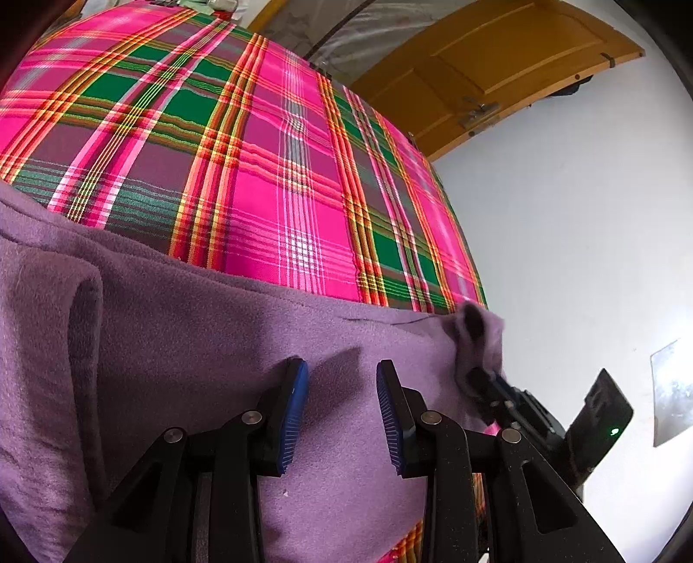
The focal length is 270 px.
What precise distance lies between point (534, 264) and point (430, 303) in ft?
2.792

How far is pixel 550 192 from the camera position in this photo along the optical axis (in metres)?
0.764

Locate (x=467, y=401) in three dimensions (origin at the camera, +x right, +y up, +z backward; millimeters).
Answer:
(119, -100, -227)

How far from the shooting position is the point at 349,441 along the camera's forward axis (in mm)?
122

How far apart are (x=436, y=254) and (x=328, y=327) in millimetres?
234

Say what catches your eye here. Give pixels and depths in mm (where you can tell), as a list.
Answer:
- pink plaid cover (282,173): 173 mm
- white wall (563,217): 729 mm
- wooden door (477,78)
- purple fleece garment (217,347): 95 mm

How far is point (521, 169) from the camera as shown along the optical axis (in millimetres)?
849

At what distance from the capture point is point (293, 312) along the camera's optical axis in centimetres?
12.5

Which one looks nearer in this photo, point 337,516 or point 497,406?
point 337,516

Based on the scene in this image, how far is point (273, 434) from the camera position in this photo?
2.77 inches

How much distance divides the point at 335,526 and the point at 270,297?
0.391 ft

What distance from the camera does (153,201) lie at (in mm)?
101

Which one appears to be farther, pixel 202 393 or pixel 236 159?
pixel 236 159

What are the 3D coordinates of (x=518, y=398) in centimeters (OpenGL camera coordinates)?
(15.8, -9.2, -19.5)

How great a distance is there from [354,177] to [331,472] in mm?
243

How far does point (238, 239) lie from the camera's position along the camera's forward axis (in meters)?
0.131

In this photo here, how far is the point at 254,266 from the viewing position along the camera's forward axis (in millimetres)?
133

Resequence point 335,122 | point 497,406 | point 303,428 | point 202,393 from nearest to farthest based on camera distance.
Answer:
point 202,393 < point 303,428 < point 497,406 < point 335,122
